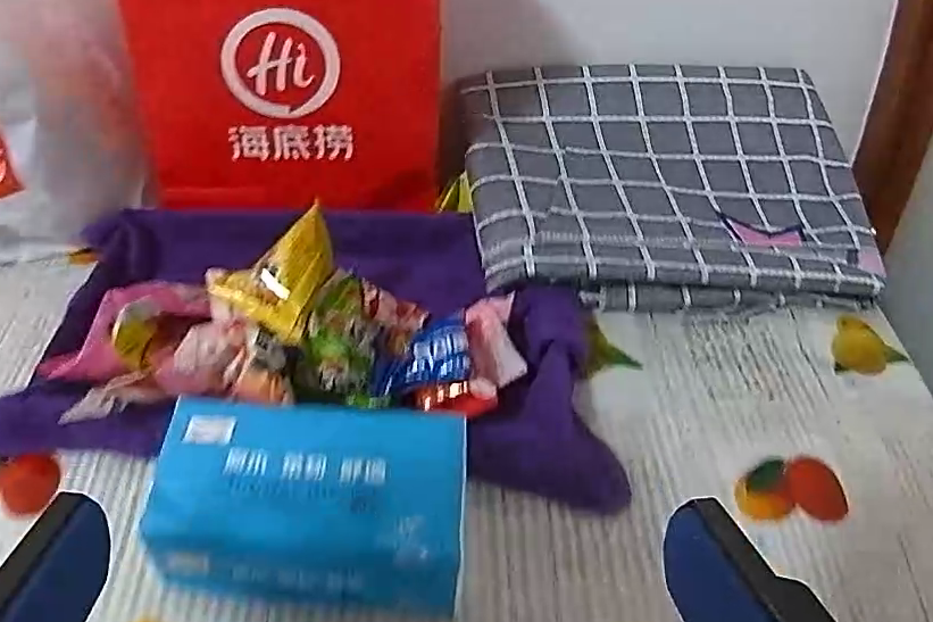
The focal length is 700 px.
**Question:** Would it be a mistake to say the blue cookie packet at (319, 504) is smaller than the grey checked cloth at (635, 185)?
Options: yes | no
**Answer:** no

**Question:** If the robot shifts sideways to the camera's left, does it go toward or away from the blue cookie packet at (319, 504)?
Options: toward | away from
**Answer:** toward

